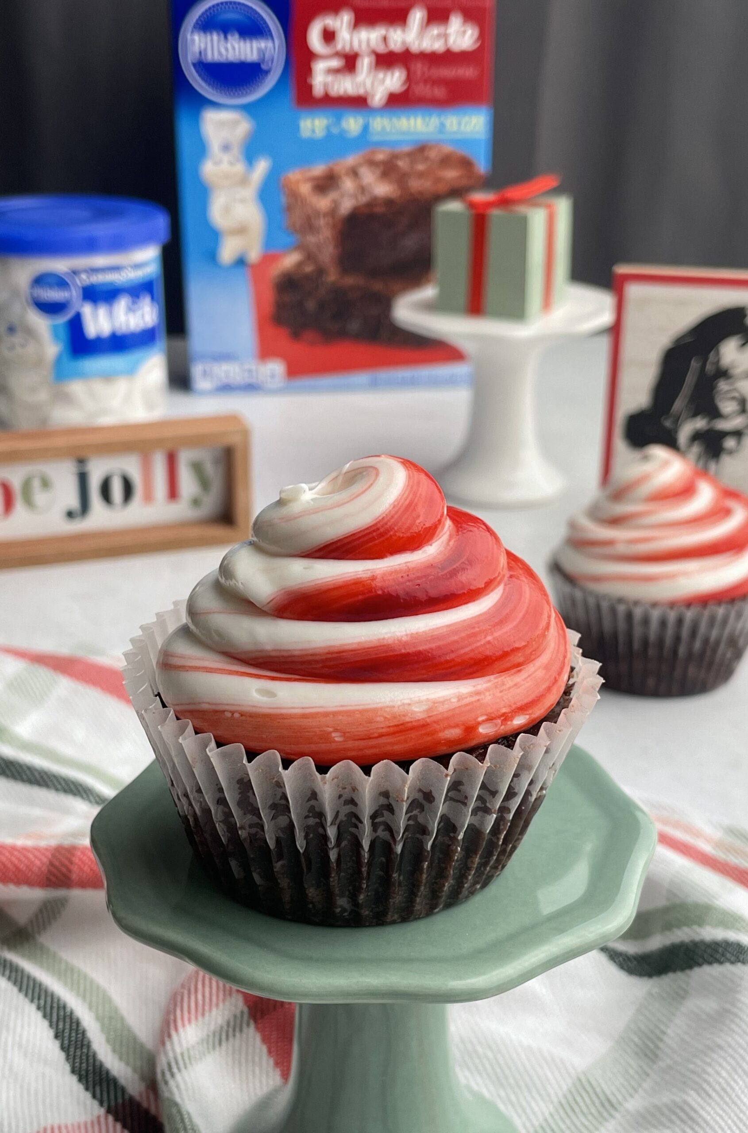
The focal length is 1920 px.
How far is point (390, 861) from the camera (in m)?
0.30
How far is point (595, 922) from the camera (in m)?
0.30
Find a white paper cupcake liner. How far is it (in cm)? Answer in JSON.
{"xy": [352, 810], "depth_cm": 30.0}
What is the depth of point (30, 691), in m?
0.41
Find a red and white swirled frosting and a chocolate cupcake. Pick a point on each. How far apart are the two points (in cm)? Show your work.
Red and white swirled frosting: at (365, 626), depth ~ 29.7 cm
Chocolate cupcake: at (359, 701), depth ~ 29.4 cm
Gap in the image plane ~ 1.1 cm
Depth gap = 29.7 - 29.4 = 0.3 cm
Distance = sqrt(gap in the image plane**2 + depth gap**2) = sqrt(1.1**2 + 0.3**2) = 1.1 cm
